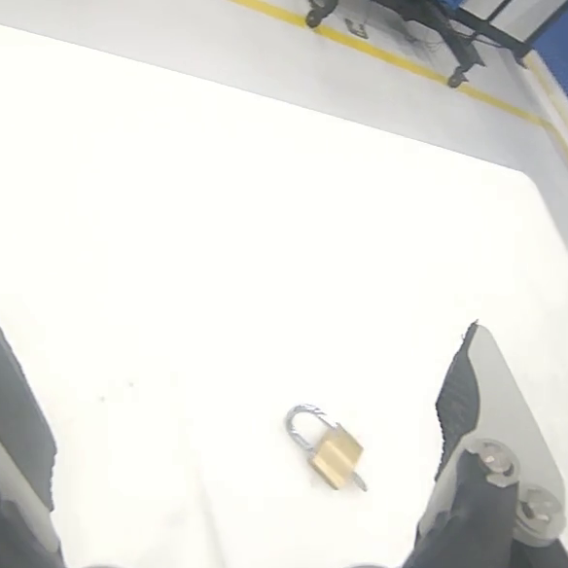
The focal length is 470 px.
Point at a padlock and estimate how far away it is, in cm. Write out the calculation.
Pixel: (335, 457)
Endpoints: (290, 409), (366, 486)
Apparent span = √((366 − 290)² + (486 − 409)²) = 108 px
Physical span ≈ 9.3 cm
Depth = focal length × physical span / apparent span = 470 × 9.3 / 108 = 40.5 cm
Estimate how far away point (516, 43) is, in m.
3.02
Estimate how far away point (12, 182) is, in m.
0.36
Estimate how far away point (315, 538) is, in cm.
35.9
